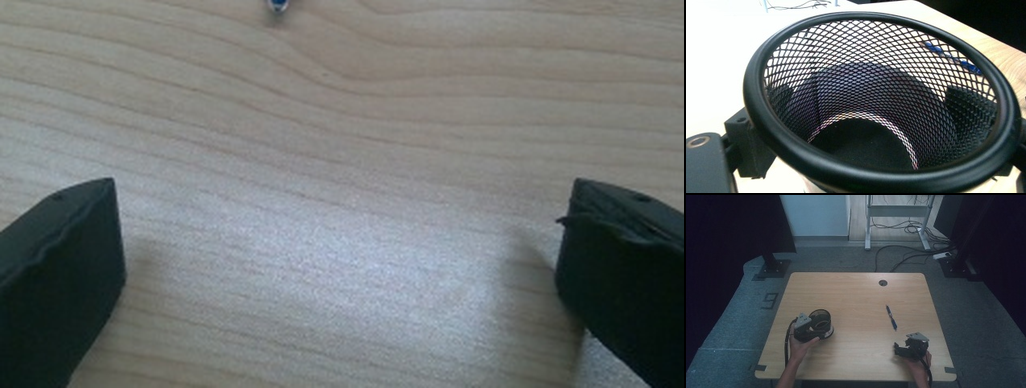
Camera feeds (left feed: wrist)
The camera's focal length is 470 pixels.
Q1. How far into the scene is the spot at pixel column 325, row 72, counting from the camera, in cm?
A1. 12.3 centimetres

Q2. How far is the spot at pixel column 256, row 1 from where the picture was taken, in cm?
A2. 13.1 centimetres

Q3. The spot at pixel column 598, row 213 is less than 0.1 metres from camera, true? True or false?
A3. True

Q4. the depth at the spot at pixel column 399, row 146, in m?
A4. 0.115 metres

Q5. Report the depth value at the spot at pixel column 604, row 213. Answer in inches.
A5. 3.2 inches

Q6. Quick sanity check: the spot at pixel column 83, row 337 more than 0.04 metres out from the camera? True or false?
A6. True

